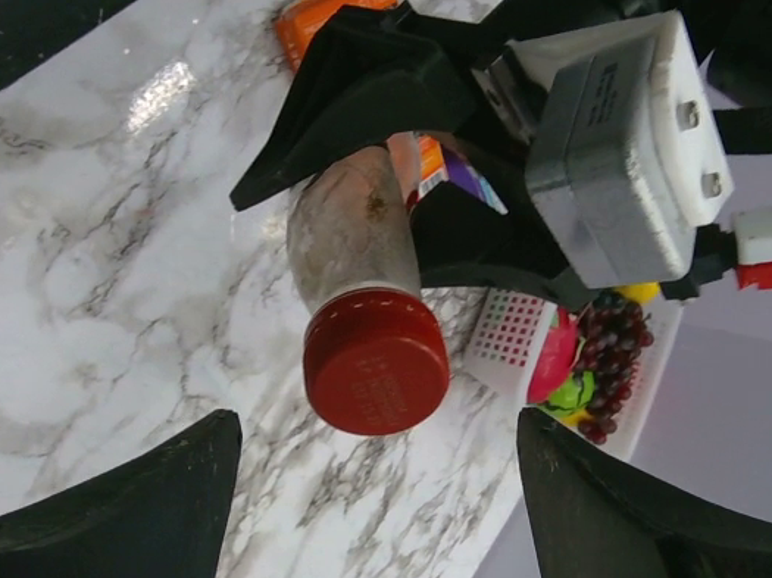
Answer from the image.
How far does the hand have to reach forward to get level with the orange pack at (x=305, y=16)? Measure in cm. roughly 33.4 centimeters
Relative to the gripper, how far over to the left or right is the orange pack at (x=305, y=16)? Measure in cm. 5.4 centimeters left
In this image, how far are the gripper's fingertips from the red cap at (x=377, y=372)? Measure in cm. roughly 1.3 centimeters
